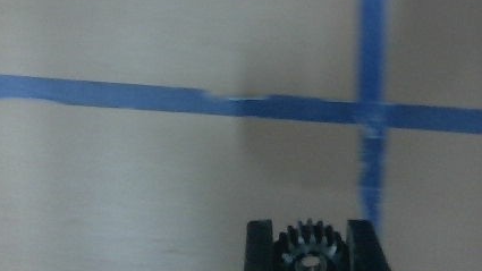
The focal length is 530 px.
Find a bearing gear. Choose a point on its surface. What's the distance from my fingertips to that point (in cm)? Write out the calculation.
Where the fingertips would meet: at (309, 253), depth ≈ 16.0 cm
Bearing gear: at (312, 257), depth ≈ 13.7 cm
Ahead = object depth - fingertip depth = 13.7 - 16.0 = -2.3 cm
Right of the fingertips ≈ -0.1 cm
Down from the fingertips ≈ -0.7 cm
Straight-line distance = sqrt(ahead^2 + right^2 + down^2) = sqrt((-2.3)^2 + (-0.1)^2 + (-0.7)^2) = 2.4 cm
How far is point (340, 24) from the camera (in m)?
0.194
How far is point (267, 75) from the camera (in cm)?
20.0
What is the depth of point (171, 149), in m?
0.208
